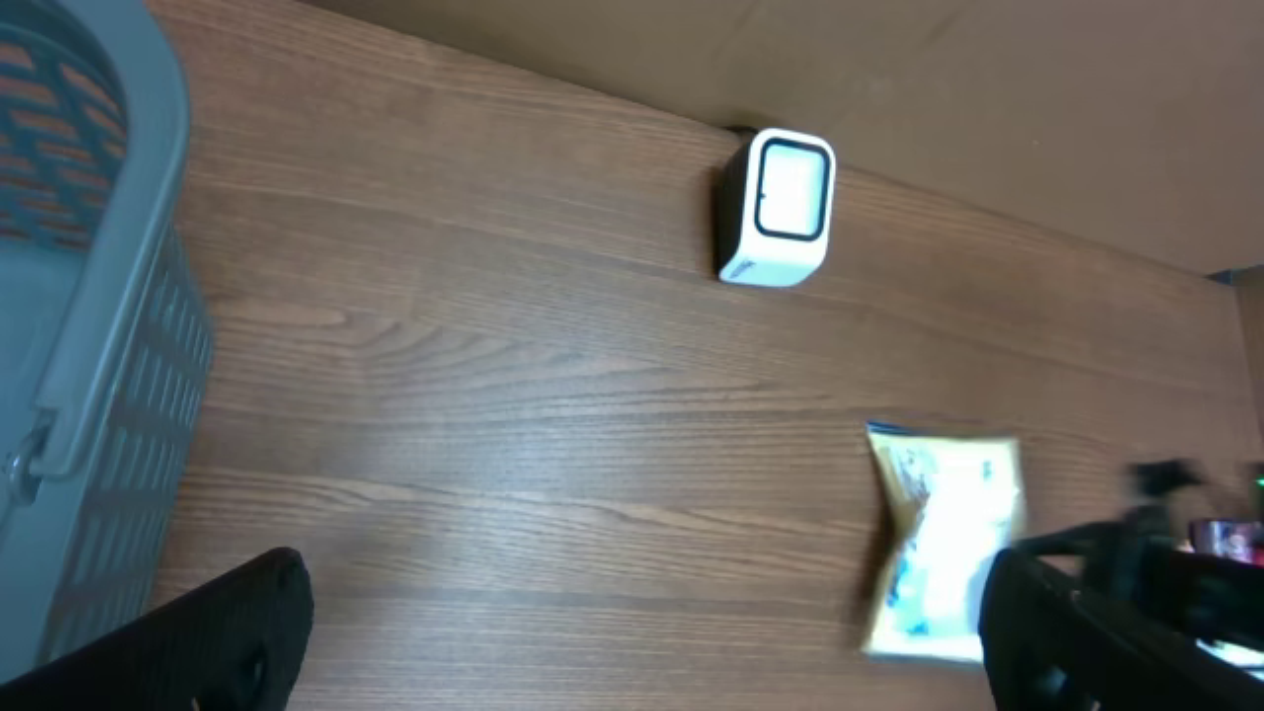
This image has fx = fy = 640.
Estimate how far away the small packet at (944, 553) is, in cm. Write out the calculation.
Physical size ≈ 21.5 cm
Opposite edges: (942, 657), (947, 436)
Size in the image = √((947 - 942)² + (657 - 436)²) = 221 px
Depth = focal length · physical size / size in the image = 640 · 21.5 / 221 = 62.3 cm
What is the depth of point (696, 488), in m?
0.555
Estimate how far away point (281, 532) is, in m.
0.438
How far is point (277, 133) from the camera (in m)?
0.493
